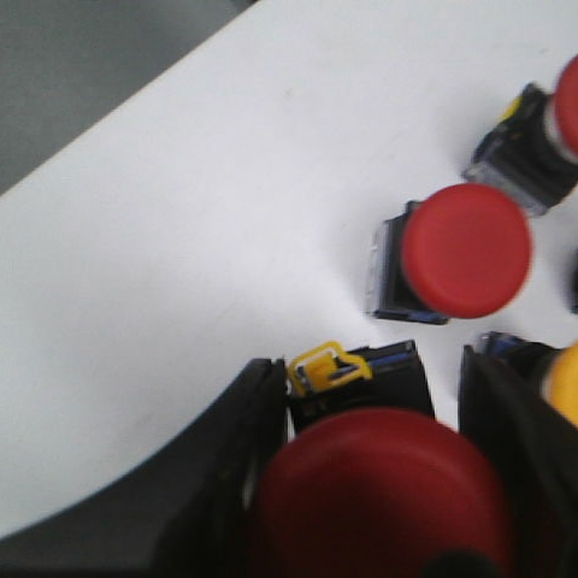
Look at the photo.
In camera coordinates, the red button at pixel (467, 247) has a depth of 16.3 centimetres.
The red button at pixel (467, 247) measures 3.6 centimetres across.
